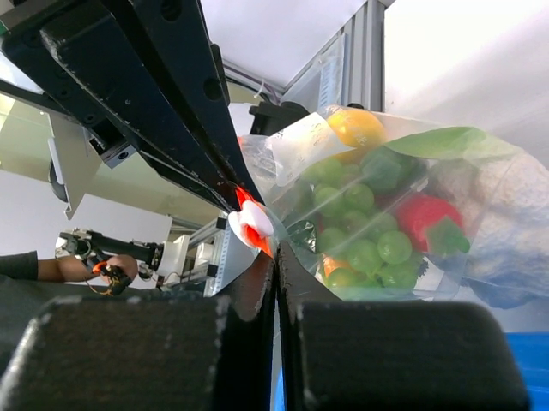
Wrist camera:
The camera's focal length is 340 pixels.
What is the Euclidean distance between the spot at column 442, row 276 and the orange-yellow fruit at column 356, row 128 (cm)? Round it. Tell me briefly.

11 centimetres

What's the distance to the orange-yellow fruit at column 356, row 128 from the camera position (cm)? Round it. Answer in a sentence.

It's about 22 centimetres away.

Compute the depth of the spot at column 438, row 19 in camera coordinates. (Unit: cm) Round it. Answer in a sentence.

Its depth is about 40 centimetres.

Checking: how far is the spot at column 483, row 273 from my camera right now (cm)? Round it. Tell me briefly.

Somewhere near 20 centimetres.

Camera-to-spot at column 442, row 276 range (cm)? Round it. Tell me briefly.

Maybe 19 centimetres.

